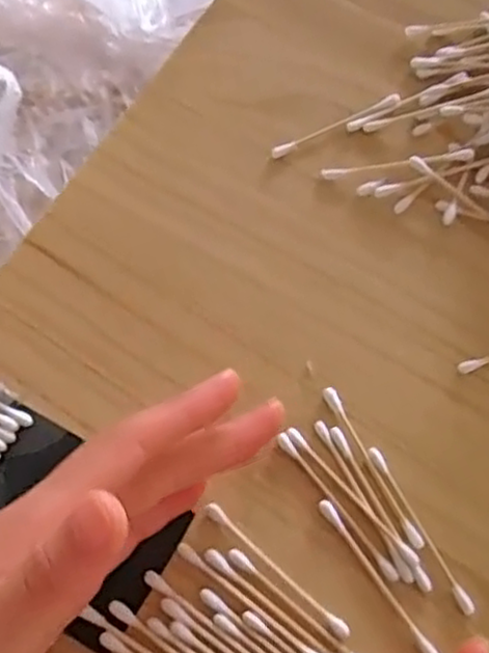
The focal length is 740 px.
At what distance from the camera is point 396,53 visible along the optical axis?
374 mm

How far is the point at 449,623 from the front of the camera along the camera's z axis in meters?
0.283

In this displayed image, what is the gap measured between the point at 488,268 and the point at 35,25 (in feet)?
2.365

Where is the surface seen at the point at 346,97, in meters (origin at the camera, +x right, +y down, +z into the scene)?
(0.052, -0.116, 0.368)

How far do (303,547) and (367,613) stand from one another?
0.111 feet

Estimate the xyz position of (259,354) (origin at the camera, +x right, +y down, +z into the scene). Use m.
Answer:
(0.007, 0.012, 0.322)

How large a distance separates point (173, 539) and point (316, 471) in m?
0.062

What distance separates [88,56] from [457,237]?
0.664 meters

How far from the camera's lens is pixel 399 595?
0.938 ft

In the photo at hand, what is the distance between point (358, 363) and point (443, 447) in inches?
1.97

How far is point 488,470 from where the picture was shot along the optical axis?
1.000 ft

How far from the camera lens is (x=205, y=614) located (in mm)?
284

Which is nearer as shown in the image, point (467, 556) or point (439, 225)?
point (467, 556)

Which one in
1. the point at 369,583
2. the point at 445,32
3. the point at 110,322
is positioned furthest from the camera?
the point at 445,32

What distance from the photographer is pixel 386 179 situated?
13.49 inches

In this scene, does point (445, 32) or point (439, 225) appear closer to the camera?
point (439, 225)

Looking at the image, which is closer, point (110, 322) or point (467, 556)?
point (467, 556)

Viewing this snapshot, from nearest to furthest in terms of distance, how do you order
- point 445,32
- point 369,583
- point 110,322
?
point 369,583 → point 110,322 → point 445,32

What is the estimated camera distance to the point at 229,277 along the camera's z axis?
1.095ft

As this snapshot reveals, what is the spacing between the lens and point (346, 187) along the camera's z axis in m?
0.345

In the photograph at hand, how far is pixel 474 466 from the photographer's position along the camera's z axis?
306 mm

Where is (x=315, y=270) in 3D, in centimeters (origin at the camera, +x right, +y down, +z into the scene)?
(3.2, -2.6, 33.5)

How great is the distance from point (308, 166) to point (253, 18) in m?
0.091
